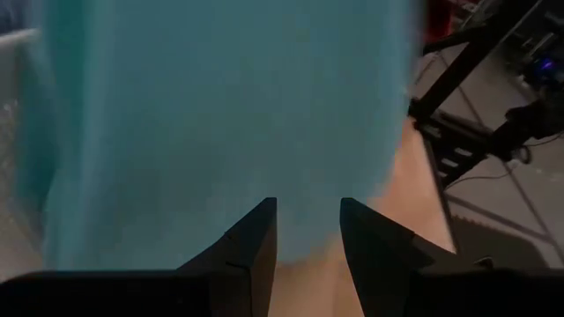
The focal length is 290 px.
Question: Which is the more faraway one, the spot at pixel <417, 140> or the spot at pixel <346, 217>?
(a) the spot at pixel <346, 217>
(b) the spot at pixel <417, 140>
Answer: (b) the spot at pixel <417, 140>

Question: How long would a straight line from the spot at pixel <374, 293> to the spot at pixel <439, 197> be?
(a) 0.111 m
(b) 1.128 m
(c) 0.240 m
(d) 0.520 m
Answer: (d) 0.520 m

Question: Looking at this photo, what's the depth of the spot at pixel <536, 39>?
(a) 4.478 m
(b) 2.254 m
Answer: (a) 4.478 m

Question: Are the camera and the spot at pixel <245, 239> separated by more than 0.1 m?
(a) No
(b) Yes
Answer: (a) No

